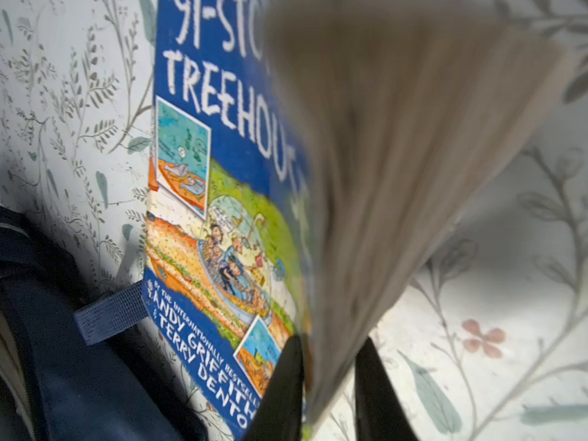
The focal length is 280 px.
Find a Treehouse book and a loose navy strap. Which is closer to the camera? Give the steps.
Treehouse book: pixel (222, 190), depth ≈ 11.1 cm
Loose navy strap: pixel (110, 312), depth ≈ 21.0 cm
Depths: 11.1 < 21.0
Answer: Treehouse book
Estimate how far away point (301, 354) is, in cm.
8.7
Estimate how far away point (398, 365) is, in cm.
11.7
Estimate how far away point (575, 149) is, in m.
0.073
